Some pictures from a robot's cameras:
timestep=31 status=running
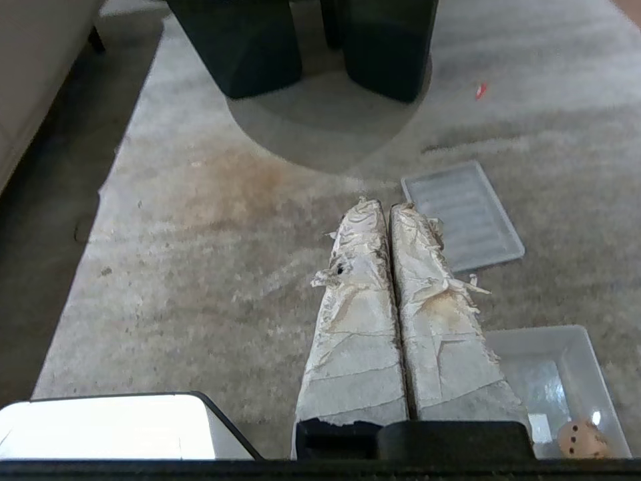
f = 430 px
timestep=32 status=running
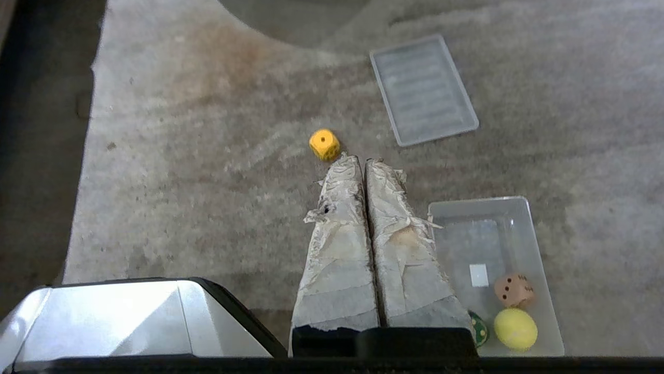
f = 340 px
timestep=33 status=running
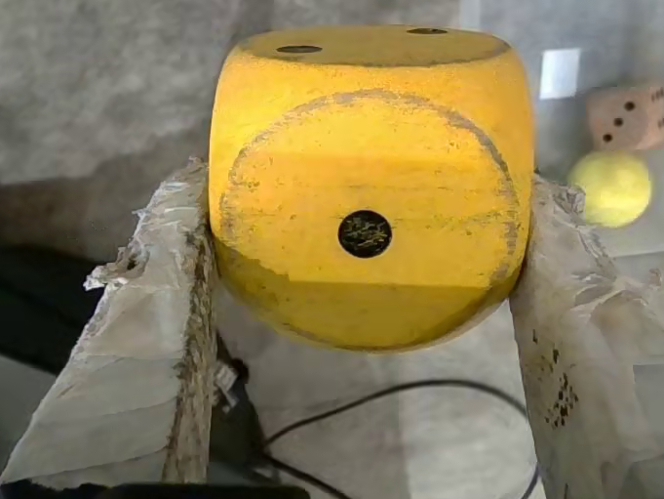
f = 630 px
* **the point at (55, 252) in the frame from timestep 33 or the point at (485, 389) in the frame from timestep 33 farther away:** The point at (485, 389) in the frame from timestep 33.
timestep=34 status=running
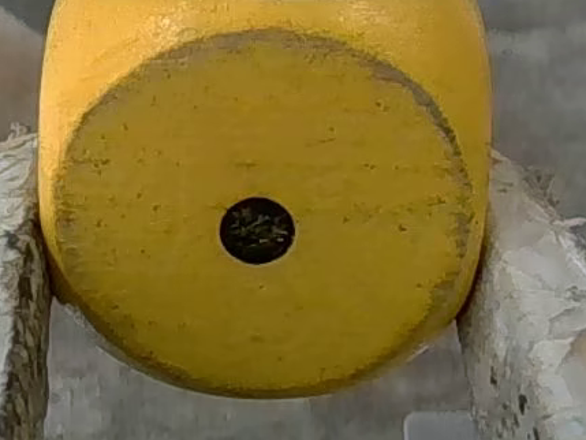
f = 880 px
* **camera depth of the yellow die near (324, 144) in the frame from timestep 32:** 71.1 cm.
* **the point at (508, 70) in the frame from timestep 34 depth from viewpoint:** 106.4 cm.
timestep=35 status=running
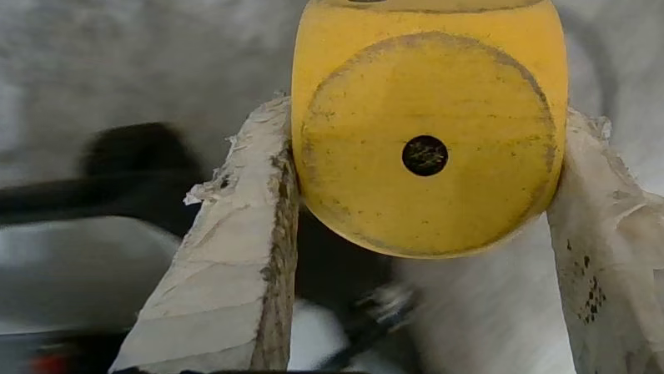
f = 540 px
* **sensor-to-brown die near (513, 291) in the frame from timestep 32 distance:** 57.4 cm.
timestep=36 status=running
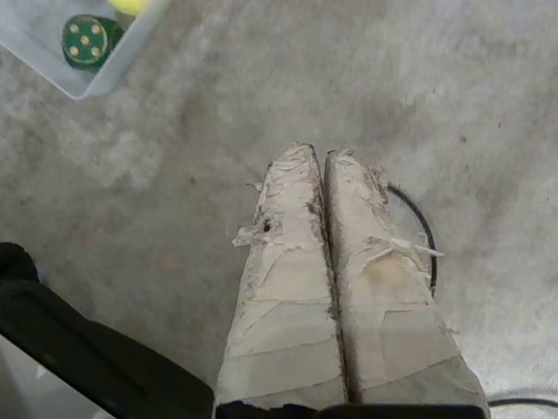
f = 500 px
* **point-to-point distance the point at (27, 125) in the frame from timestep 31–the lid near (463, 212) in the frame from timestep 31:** 104.4 cm.
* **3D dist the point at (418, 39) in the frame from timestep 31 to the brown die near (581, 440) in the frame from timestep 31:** 86.1 cm.
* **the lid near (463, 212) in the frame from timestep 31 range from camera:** 90.4 cm.
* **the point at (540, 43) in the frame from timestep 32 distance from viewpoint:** 80.0 cm.
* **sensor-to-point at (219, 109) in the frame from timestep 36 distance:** 55.3 cm.
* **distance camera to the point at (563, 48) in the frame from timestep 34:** 109.4 cm.
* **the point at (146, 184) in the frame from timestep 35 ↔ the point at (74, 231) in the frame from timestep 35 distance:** 5.6 cm.
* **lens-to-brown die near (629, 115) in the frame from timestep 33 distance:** 50.0 cm.
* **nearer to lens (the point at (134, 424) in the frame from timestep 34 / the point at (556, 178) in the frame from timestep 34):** The point at (134, 424) in the frame from timestep 34.
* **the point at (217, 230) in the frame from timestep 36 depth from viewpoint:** 57.0 cm.
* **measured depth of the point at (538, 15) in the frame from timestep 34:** 112.8 cm.
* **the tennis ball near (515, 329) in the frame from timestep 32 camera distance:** 55.5 cm.
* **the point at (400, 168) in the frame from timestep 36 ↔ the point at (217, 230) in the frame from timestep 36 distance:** 21.8 cm.
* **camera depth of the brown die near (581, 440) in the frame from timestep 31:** 56.6 cm.
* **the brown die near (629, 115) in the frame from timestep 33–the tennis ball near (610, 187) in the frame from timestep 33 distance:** 6.0 cm.
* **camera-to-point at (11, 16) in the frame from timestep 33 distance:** 47.6 cm.
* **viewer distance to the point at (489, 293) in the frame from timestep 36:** 56.9 cm.
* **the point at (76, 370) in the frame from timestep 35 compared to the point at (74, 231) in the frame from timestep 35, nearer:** The point at (74, 231) in the frame from timestep 35.
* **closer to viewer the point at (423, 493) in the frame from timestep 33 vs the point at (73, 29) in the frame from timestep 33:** The point at (73, 29) in the frame from timestep 33.
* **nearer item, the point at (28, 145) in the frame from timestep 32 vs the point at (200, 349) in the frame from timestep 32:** The point at (200, 349) in the frame from timestep 32.
